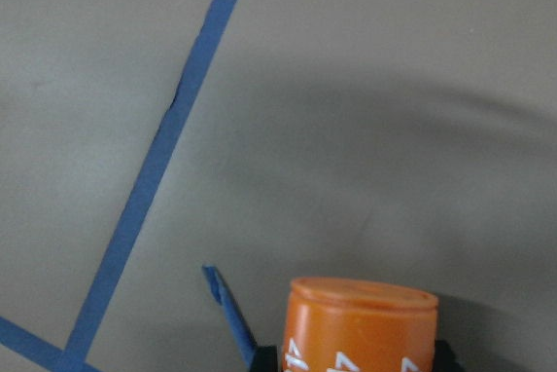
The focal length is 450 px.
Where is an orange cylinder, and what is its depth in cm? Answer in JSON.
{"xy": [360, 341], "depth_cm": 12.6}
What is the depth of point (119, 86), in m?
0.186
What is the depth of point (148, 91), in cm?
18.4
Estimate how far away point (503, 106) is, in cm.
16.4
